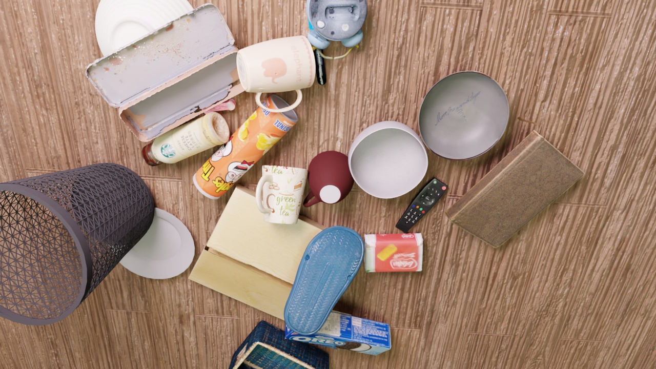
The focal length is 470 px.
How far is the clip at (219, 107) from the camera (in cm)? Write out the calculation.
Edges: (204, 113), (234, 100)
Real size ≈ 5.6 cm
Apparent size = √((234 − 204)² + (113 − 100)²) = 33 px
Distance = focal length × real size / apparent size = 470 × 5.6 / 33 = 79.8 cm
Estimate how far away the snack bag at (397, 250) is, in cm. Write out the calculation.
Edges: (364, 253), (423, 252)
Real size ≈ 11.5 cm
Apparent size = √((423 − 364)² + (253 − 252)²) = 59 px
Distance = focal length × real size / apparent size = 470 × 11.5 / 59 = 91.6 cm
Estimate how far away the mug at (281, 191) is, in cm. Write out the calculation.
Edges: (281, 166), (281, 223)
Real size ≈ 10.0 cm
Apparent size = 223 − 166 = 57 px
Distance = focal length × real size / apparent size = 470 × 10.0 / 57 = 82.5 cm
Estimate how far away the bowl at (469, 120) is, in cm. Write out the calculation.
Edges: (418, 115), (509, 115)
Real size ≈ 15.0 cm
Apparent size = 509 − 418 = 91 px
Distance = focal length × real size / apparent size = 470 × 15.0 / 91 = 77.5 cm
